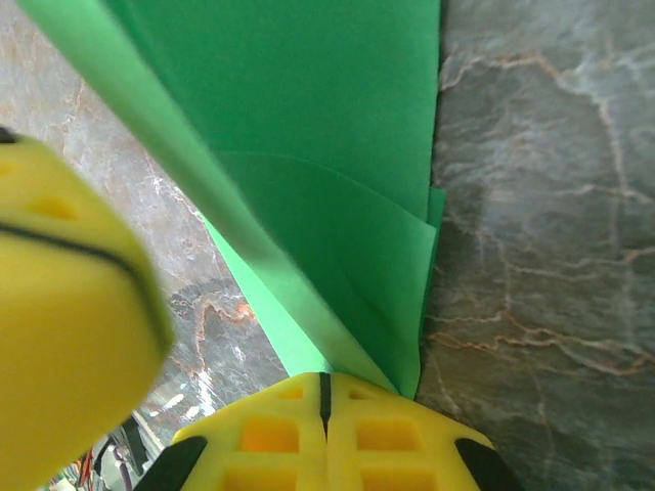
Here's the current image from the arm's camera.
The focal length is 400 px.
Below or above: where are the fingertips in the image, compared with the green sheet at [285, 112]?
below
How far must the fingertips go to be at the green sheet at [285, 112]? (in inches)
2.5 in
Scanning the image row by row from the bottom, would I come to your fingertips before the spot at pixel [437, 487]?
no
